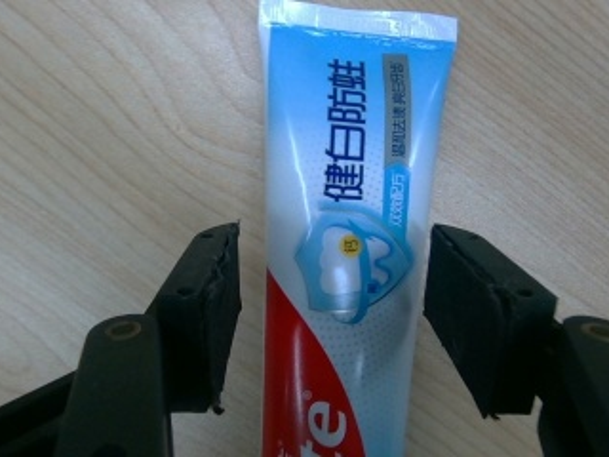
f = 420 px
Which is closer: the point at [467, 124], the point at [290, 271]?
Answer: The point at [290, 271]
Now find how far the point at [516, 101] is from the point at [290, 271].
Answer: 88 millimetres
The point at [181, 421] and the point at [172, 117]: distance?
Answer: 98 millimetres
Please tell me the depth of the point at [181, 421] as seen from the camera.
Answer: 134 millimetres
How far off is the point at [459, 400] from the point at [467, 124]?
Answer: 88 millimetres
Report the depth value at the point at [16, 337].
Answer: 132 millimetres
